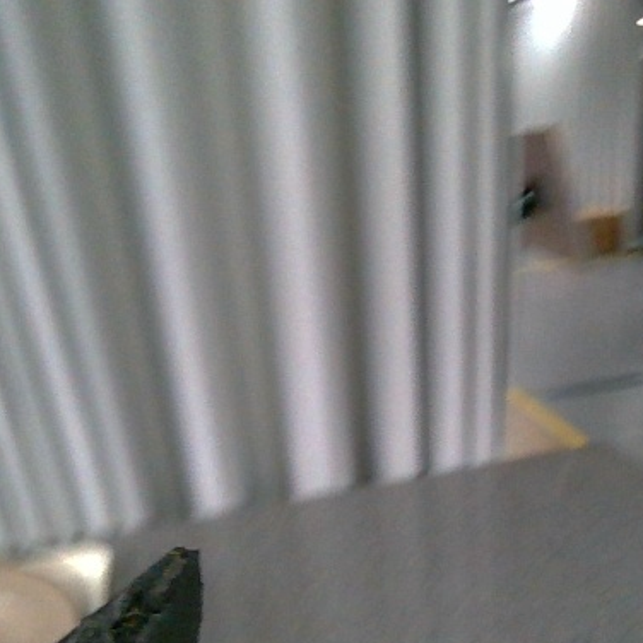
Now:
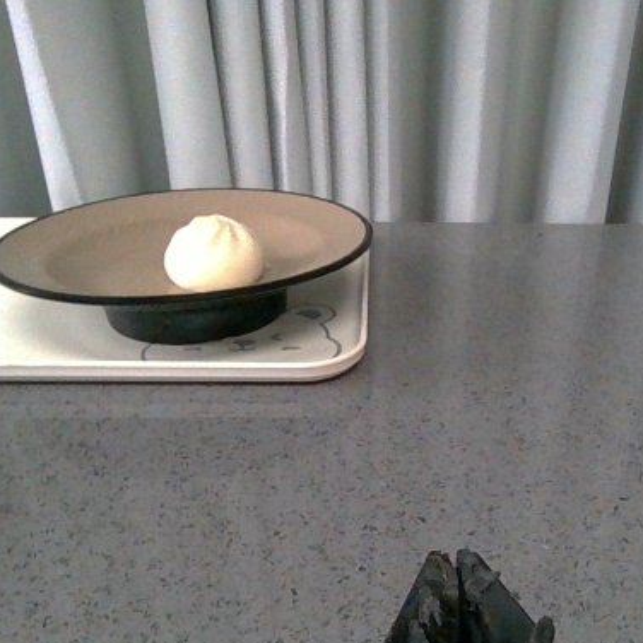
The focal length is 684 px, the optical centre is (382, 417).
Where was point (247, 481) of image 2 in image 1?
out of view
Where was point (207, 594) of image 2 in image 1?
out of view
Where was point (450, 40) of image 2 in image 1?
[165, 361]
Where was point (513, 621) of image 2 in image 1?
on the gripper
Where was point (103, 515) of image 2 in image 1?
out of view
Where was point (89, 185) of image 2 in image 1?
out of view
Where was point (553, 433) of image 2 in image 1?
out of view
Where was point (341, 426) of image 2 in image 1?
out of view
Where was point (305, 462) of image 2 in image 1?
out of view
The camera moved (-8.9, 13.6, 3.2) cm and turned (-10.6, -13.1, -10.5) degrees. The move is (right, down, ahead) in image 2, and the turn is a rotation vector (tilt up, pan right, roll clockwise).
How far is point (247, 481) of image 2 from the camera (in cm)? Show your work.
In image 1: out of view, so can't triangulate
Estimated depth ≈ 29.1 cm
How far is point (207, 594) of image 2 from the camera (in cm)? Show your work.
In image 1: out of view, so can't triangulate
Estimated depth ≈ 23.4 cm
